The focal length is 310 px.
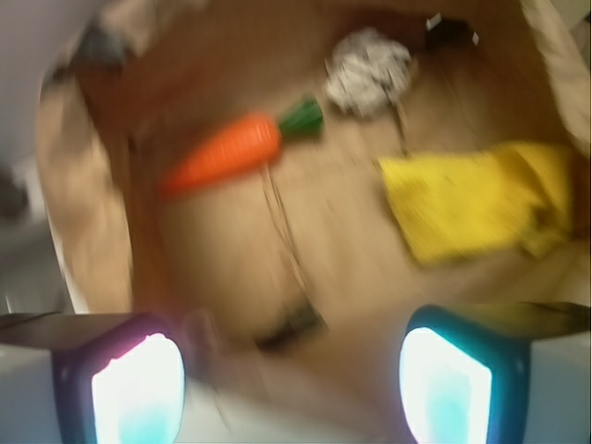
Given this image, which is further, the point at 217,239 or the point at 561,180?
the point at 217,239

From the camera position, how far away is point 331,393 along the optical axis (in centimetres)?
19.5

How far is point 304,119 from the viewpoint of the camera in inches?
7.95

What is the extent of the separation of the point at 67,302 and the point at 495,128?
0.34 meters

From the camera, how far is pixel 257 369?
7.91 inches

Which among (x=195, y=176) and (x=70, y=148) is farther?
(x=195, y=176)

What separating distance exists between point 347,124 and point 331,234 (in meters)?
0.09

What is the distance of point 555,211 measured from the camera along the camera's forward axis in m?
0.15

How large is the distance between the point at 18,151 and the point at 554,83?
0.37 m

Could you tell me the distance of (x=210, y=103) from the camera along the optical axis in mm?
225

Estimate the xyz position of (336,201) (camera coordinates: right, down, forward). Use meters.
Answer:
(0.040, -0.018, 0.222)

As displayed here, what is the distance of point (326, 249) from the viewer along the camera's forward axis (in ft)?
0.71

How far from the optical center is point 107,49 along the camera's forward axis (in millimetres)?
120

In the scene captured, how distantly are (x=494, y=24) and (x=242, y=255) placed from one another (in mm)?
211

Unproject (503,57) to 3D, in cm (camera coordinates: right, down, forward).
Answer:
(13.6, -10.3, 17.2)

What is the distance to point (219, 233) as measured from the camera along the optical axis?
22.1cm

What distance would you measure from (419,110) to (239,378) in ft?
0.75

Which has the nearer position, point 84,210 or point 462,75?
point 84,210

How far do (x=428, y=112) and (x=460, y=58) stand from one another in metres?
0.04

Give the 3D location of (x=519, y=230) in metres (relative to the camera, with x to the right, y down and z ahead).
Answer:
(0.141, 0.003, 0.171)

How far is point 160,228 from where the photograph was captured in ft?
0.73
